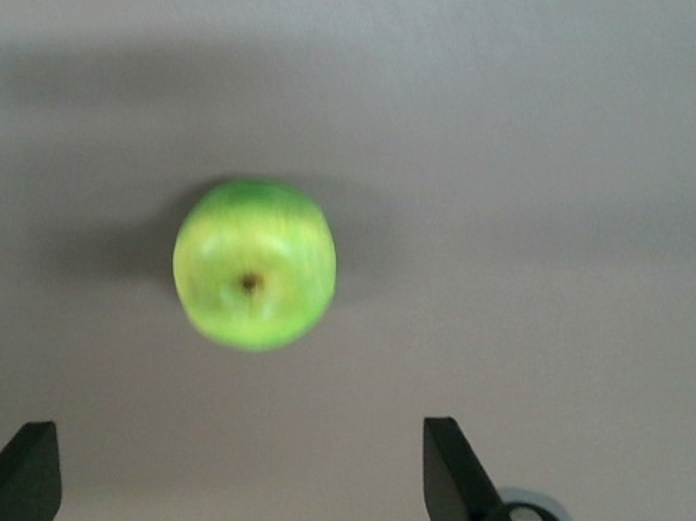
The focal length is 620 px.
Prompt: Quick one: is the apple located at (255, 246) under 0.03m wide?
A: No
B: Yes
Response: A: No

